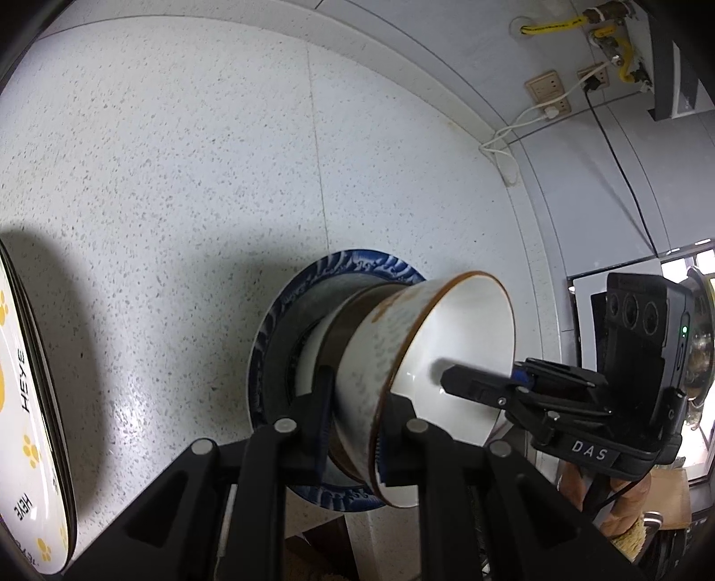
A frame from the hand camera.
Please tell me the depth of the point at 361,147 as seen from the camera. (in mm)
264 millimeters.

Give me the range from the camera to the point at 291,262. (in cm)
19.3 centimeters.

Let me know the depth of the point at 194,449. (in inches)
2.4 inches.

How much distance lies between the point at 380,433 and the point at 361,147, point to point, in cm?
27.8 centimeters.

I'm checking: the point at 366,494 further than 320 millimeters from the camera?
No.

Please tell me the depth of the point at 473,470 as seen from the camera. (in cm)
6.3 centimeters.

